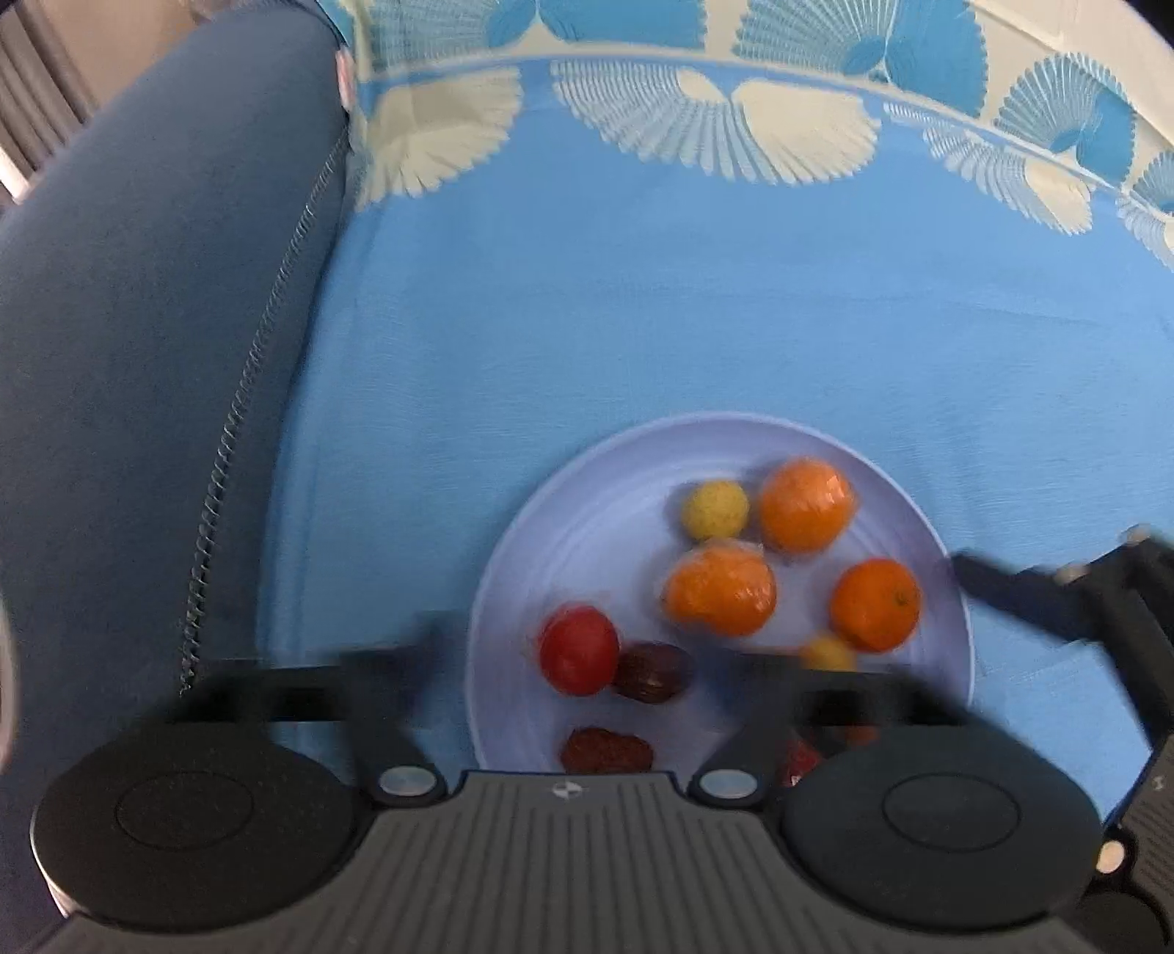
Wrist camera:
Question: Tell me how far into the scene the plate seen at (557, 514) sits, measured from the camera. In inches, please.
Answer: 8.1

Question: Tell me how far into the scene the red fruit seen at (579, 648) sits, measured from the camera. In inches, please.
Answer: 6.7

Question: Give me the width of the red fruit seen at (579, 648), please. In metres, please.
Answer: 0.027

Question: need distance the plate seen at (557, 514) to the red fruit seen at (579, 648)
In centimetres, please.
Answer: 5.5

